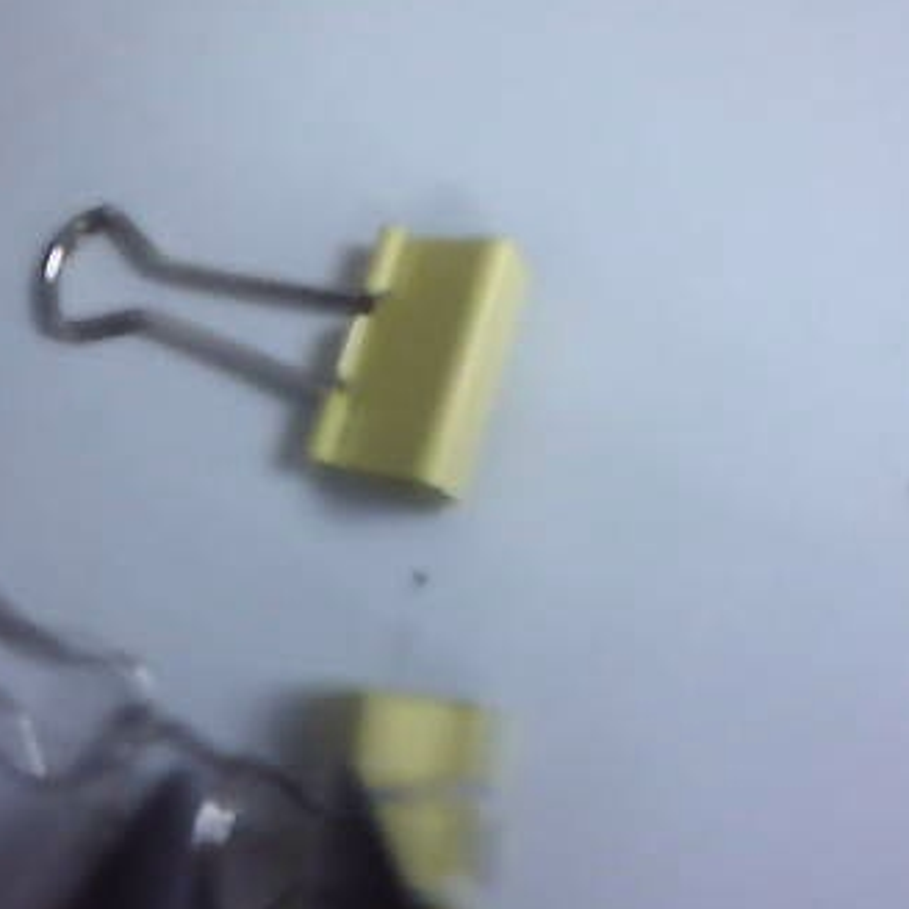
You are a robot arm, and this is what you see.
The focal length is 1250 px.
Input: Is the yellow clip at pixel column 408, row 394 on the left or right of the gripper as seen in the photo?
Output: Right.
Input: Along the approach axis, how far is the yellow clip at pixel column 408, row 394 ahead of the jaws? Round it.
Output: 0.04 m.
